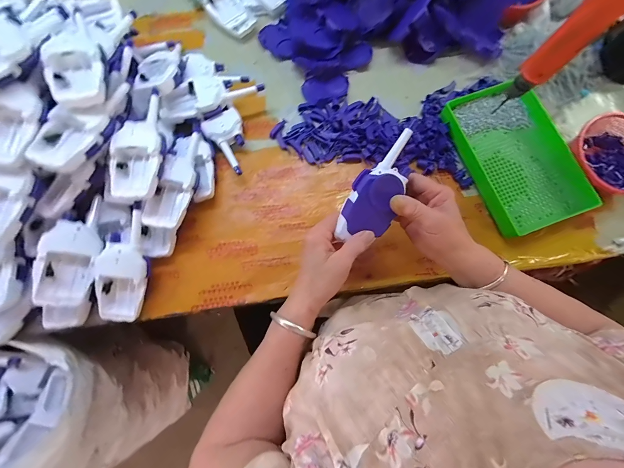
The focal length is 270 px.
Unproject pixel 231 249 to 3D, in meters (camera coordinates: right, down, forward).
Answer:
(-0.127, 0.025, 0.430)

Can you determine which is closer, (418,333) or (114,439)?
(418,333)

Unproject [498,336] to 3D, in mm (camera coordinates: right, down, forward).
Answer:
(162, 89, 235)

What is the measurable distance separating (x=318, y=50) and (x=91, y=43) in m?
0.342

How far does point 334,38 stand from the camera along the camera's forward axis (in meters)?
0.481

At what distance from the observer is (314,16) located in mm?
476

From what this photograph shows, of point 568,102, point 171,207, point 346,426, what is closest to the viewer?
point 346,426

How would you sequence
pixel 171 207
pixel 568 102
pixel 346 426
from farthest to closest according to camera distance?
pixel 568 102
pixel 171 207
pixel 346 426

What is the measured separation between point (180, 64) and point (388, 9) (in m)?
0.379

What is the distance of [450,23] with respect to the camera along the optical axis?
48.8cm

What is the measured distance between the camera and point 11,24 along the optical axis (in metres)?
0.328

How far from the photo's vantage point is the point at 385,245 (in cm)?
43.6

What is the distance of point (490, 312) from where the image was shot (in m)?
0.261

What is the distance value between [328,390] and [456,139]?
0.429m

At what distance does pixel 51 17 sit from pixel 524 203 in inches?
28.71

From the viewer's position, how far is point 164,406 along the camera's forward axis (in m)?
0.742

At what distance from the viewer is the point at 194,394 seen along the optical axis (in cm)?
95.4

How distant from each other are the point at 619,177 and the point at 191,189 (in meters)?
0.676

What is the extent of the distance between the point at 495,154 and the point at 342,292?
344 millimetres

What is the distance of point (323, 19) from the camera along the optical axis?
1.559ft

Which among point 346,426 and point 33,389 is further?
point 33,389

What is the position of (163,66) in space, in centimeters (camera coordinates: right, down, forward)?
(-24.2, -27.3, 44.0)

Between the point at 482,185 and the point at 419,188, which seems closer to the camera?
the point at 419,188
